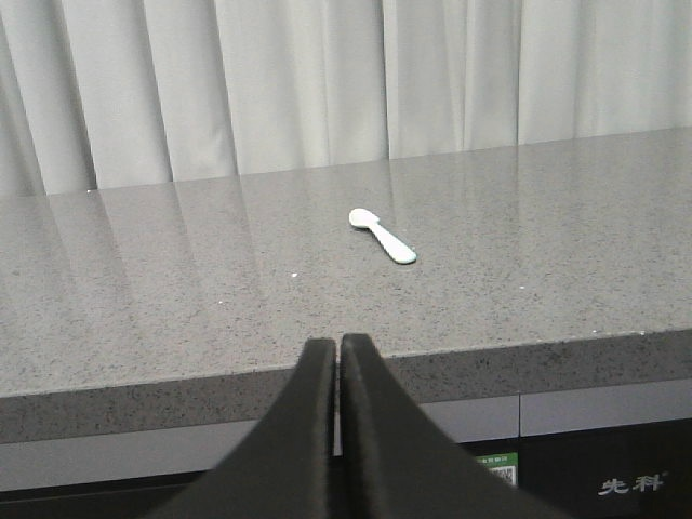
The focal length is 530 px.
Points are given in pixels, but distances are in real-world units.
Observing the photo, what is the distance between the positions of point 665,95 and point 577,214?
0.529 m

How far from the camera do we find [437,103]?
0.944m

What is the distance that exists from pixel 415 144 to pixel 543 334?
637 mm

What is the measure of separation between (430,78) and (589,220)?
1.501ft

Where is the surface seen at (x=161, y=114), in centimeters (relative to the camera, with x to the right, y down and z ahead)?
(-29.8, -21.6, 94.3)

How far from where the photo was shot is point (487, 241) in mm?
536

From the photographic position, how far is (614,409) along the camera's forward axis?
0.391 metres

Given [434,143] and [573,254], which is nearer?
[573,254]

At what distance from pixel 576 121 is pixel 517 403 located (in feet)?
2.368

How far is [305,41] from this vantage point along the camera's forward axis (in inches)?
35.79

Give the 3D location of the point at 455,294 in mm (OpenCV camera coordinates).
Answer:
(100, 46, 437)

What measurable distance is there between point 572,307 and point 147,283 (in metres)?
0.383

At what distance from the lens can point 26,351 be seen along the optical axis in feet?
1.399

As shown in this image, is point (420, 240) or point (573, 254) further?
point (420, 240)

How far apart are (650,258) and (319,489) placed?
0.478m

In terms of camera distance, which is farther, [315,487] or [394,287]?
[394,287]

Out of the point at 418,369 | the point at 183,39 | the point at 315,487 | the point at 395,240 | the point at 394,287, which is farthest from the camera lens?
the point at 183,39

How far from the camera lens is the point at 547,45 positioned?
0.898 metres

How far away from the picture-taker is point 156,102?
0.936 meters

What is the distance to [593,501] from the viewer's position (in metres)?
0.424

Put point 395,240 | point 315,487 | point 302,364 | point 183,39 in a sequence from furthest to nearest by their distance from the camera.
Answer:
point 183,39
point 395,240
point 302,364
point 315,487

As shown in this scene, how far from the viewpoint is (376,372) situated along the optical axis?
0.325 ft

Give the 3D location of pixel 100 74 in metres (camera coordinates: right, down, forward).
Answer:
(-0.392, -0.276, 0.914)
